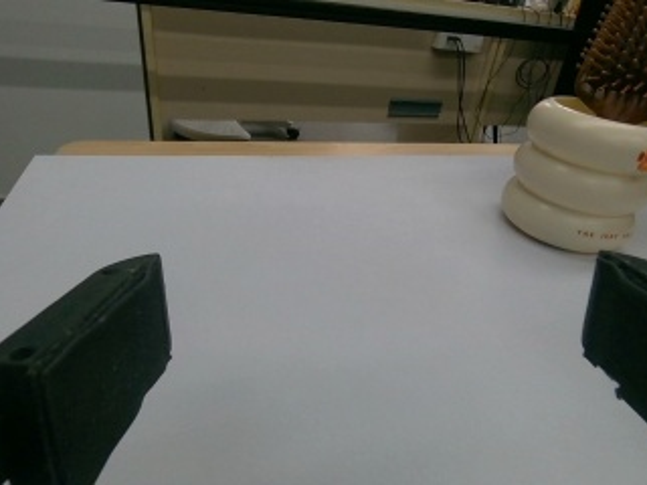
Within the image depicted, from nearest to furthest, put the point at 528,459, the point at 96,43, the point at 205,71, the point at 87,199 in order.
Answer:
the point at 528,459
the point at 87,199
the point at 96,43
the point at 205,71

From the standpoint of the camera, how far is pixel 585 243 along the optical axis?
12.59 inches

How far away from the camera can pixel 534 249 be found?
0.331m

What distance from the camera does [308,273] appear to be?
27.5 cm

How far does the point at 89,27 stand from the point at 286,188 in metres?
1.113

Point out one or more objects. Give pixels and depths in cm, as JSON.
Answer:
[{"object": "cup", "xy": [589, 172], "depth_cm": 30.1}]

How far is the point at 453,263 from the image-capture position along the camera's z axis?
0.303 metres

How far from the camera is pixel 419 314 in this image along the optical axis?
9.96 inches

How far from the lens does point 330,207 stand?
35.7cm

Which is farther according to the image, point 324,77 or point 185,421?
point 324,77

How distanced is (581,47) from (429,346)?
1510 millimetres

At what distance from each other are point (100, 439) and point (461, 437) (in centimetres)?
16.0

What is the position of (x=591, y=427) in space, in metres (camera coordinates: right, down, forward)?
(0.122, 0.084, 0.197)

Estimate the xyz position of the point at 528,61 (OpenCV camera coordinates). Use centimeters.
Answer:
(75.3, -66.5, 159.0)

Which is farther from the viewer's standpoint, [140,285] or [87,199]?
[87,199]

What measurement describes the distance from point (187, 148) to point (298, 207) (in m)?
0.199

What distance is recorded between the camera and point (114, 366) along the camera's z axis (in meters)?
0.071

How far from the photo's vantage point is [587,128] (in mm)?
290
